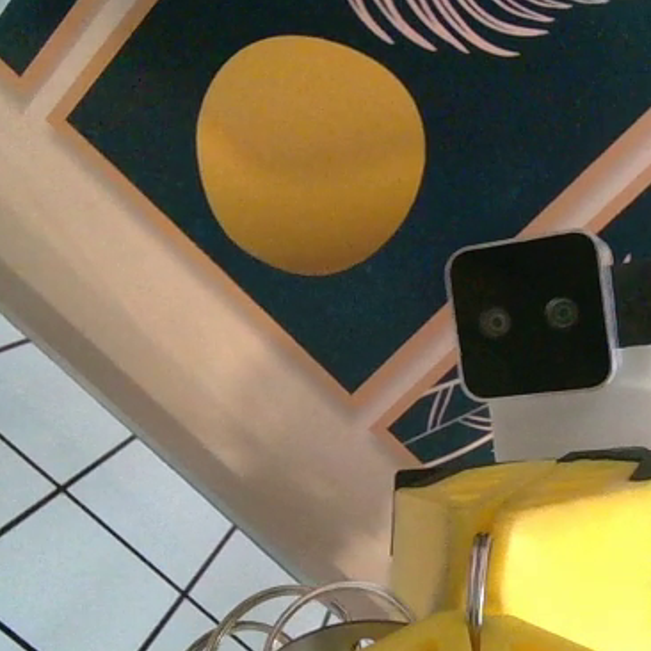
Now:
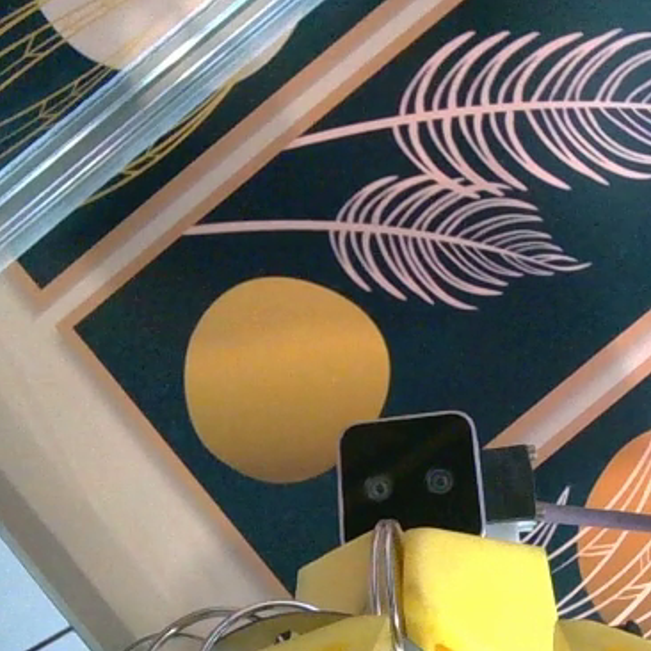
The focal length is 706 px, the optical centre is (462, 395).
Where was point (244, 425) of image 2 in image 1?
[273, 215]
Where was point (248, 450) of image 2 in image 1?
[281, 242]
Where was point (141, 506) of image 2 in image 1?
[179, 310]
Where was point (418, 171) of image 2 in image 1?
out of view
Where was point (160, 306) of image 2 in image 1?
[158, 85]
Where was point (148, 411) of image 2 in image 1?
[167, 208]
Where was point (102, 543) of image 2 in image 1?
[147, 351]
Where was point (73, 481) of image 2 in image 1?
[105, 290]
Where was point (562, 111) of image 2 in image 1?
out of view
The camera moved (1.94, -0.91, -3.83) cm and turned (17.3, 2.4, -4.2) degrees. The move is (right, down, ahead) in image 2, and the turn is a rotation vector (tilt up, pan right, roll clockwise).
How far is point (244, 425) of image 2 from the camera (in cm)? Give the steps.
Match in image 1: (273, 215)
Lens distortion: small
Corrected for the turn = (273, 215) rotated by (-17.3, -2.4, 4.2) degrees = (253, 417)
Parallax in x = 253 - 244 = 9 px, too small to triangulate
Estimated depth ≈ 60.8 cm
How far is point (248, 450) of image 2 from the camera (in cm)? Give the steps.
Match in image 1: (281, 242)
Lens distortion: small
Corrected for the turn = (281, 242) rotated by (-17.3, -2.4, 4.2) degrees = (257, 443)
Parallax in x = 257 - 248 = 9 px, too small to triangulate
Estimated depth ≈ 60.8 cm
